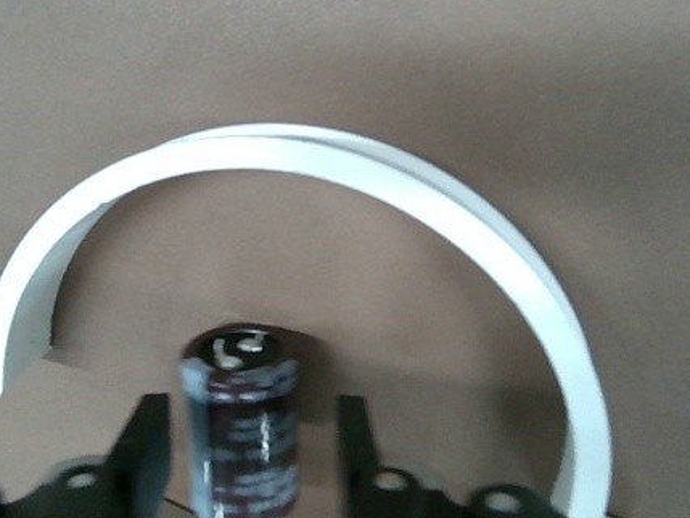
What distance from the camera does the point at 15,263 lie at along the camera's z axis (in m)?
0.152

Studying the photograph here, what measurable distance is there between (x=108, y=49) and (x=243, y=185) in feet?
0.161

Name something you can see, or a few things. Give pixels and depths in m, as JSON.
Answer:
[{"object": "dark capacitor", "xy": [238, 451], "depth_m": 0.151}, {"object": "white bracket", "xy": [301, 153], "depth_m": 0.128}]

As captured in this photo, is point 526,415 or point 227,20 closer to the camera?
point 227,20

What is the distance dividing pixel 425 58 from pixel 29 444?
17.5cm

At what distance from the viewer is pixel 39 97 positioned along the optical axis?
15.9 cm

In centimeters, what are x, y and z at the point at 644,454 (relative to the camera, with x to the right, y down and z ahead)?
(7.5, 4.9, 16.7)

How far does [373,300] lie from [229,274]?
0.040 meters

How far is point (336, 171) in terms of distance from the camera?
128 mm

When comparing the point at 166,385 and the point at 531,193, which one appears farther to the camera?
the point at 166,385

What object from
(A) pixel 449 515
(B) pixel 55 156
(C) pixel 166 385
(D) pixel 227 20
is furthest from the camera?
(C) pixel 166 385

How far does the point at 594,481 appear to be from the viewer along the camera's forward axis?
0.481 ft

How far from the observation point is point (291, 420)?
0.159 metres

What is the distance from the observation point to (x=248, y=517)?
0.512ft

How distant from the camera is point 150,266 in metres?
0.172

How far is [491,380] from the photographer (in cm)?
16.7

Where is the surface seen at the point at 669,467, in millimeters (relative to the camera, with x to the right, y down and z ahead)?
(81, 52, 167)

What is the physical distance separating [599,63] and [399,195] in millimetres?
53
